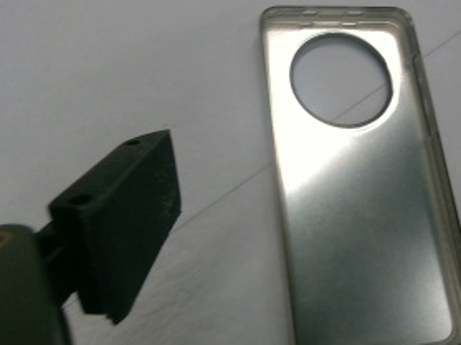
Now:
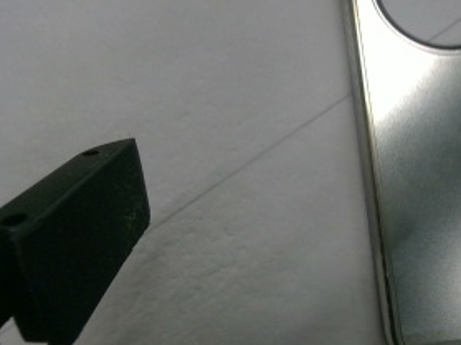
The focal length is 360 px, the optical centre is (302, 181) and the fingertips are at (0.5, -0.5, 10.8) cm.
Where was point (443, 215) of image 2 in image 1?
[342, 258]
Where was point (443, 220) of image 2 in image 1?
[342, 262]
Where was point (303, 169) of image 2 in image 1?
[231, 225]
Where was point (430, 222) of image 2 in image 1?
[331, 264]
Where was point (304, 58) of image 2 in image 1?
[233, 135]
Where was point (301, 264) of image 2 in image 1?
[229, 302]
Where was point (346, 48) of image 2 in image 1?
[266, 126]
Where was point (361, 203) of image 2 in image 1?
[276, 251]
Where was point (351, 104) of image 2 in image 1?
[270, 173]
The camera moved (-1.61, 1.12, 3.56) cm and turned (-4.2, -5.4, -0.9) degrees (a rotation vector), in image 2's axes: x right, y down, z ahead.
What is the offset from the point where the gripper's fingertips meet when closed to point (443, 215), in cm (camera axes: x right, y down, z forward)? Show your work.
Match in image 1: (342, 258)
Lens distortion: small
With the camera's turn undone = (342, 258) rotated by (4.2, 5.4, 0.9) degrees = (375, 233)
Disparity in x = 375 − 443 = -68 px
Pixels from centre = 375 − 302 = 73 px
Depth = (focal length × move right − pixels from centre × move ahead) / disparity = (360 × (-1.61) − 73 × 3.56) / (-68) = (-579.6 − 259.88) / (-68) = -839.48 / (-68) = 12.3 cm
Right of the camera = (x − centre x) × depth / focal length = (443 − 302) × 12.3 / 360 = 4.8 cm
Down from the camera = (y − centre y) × depth / focal length = (215 − 181) × 12.3 / 360 = 1.2 cm
From the fingertips = (right, down, depth) − fingertips = (4.8, 1.2, 12.3) − (0.5, -0.5, 10.8) = (4.3, 1.7, 1.5) cm
Between the fingers? no
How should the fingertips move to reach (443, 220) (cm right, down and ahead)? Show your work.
Match in image 1: (342, 262)
Lens distortion: small
With the camera's turn undone = (342, 262) rotated by (4.2, 5.4, 0.9) degrees = (375, 237)
Disparity in x = 375 − 443 = -68 px
Pixels from centre = 375 − 302 = 73 px
Depth = (focal length × move right − pixels from centre × move ahead) / disparity = (360 × (-1.61) − 73 × 3.56) / (-68) = (-579.6 − 259.88) / (-68) = -839.48 / (-68) = 12.3 cm
Right of the camera = (x − centre x) × depth / focal length = (443 − 302) × 12.3 / 360 = 4.8 cm
Down from the camera = (y − centre y) × depth / focal length = (220 − 181) × 12.3 / 360 = 1.3 cm
From the fingertips = (right, down, depth) − fingertips = (4.8, 1.3, 12.3) − (0.5, -0.5, 10.8) = (4.3, 1.8, 1.5) cm
Between the fingers? no
